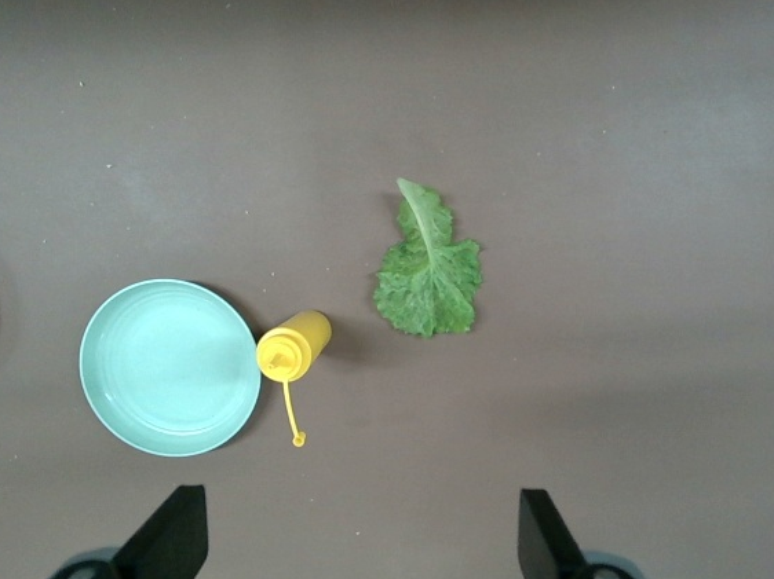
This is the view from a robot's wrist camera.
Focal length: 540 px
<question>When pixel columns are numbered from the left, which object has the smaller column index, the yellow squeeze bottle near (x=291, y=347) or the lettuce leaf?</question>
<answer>the yellow squeeze bottle</answer>
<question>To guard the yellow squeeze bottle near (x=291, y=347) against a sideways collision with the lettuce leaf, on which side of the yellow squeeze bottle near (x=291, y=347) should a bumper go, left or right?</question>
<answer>right</answer>
